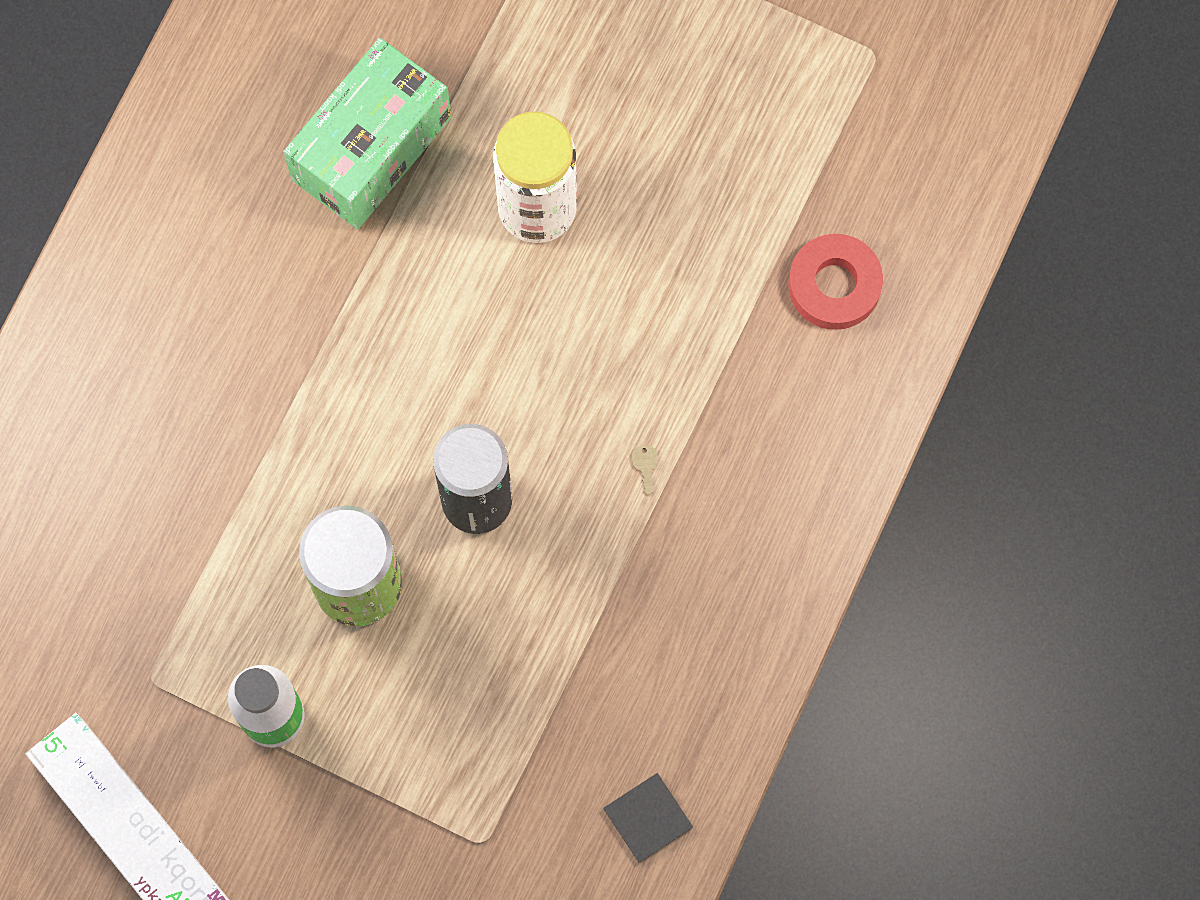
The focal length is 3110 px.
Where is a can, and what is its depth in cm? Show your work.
Location: (473, 478)
Opposite edges: (437, 483), (509, 474)
Apparent span = sqrt((509 - 437)^2 + (483 - 474)^2) = 73 px
Actual span ≈ 5.1 cm
Depth = focal length * actual span / apparent span = 3110 * 5.1 / 73 = 217.3 cm
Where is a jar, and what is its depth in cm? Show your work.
Location: (535, 177)
Opposite edges: (495, 178), (575, 175)
Apparent span = sqrt((575 - 495)^2 + (178 - 175)^2) = 80 px
Actual span ≈ 5.8 cm
Depth = focal length * actual span / apparent span = 3110 * 5.8 / 80 = 225.5 cm
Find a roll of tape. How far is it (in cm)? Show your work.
Location: (844, 257)
Opposite edges: (824, 327), (847, 235)
Apparent span = sqrt((847 - 824)^2 + (327 - 235)^2) = 95 px
Actual span ≈ 7.4 cm
Depth = focal length * actual span / apparent span = 3110 * 7.4 / 95 = 242.3 cm
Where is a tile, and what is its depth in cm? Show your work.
Location: (648, 817)
Opposite edges: (630, 790), (665, 844)
Apparent span = sqrt((665 - 630)^2 + (844 - 790)^2) = 64 px
Actual span ≈ 4.7 cm
Depth = focal length * actual span / apparent span = 3110 * 4.7 / 64 = 228.4 cm
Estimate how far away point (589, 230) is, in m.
2.384
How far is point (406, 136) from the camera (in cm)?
233.0
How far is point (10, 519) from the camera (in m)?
2.332
